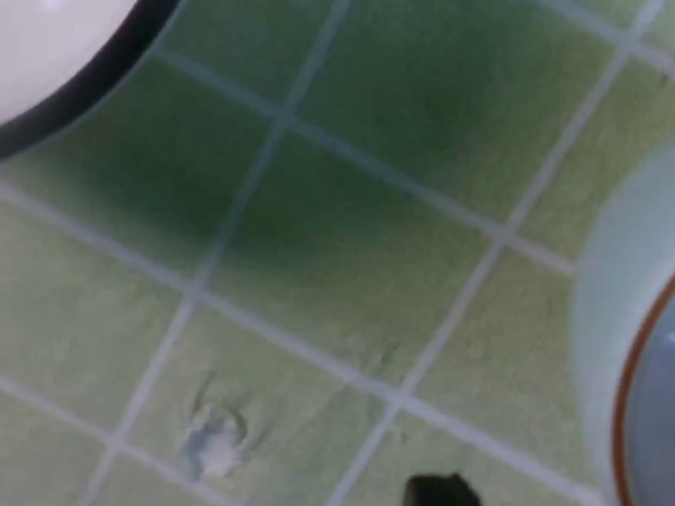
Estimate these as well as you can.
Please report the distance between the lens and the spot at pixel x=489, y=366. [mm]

Close to 200 millimeters.

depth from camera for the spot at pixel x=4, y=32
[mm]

145 millimeters.

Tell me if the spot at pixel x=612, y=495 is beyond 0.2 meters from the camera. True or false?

false

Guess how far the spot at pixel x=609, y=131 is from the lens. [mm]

About 184 millimeters.

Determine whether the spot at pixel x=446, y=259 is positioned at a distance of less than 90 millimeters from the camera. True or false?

false

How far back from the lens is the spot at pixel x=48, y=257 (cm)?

19.8 centimeters.

